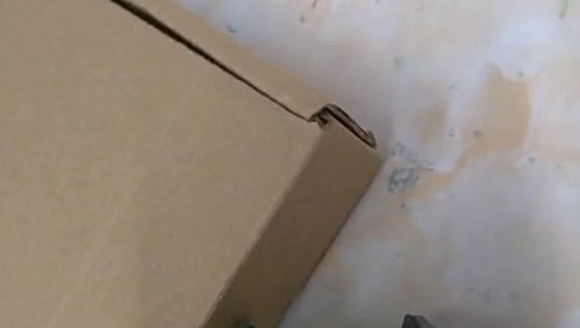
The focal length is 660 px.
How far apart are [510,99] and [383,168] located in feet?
0.11

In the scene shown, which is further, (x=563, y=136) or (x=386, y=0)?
(x=386, y=0)

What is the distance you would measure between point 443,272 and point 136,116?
0.251 ft

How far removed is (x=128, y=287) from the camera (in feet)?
0.47

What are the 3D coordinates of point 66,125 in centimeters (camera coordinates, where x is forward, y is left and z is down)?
(15.9, 5.1, -0.8)

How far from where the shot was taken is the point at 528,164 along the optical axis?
144 millimetres

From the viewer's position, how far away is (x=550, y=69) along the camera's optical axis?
0.481 ft

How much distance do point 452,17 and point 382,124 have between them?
30 millimetres

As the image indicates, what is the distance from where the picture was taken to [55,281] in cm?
15.1

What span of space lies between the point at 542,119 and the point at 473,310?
45 millimetres

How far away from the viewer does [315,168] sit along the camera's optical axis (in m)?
0.13

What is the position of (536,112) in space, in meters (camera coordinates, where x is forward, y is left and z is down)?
(0.146, -0.055, -0.012)

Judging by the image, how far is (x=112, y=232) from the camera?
0.483ft

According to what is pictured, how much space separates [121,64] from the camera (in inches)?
6.12

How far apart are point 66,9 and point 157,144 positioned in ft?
0.15

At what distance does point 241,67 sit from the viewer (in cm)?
14.1

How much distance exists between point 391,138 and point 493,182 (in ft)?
0.09

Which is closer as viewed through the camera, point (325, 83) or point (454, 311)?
point (454, 311)

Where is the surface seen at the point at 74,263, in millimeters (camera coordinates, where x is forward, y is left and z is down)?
(150, 48, 22)

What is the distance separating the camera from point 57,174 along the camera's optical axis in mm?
157
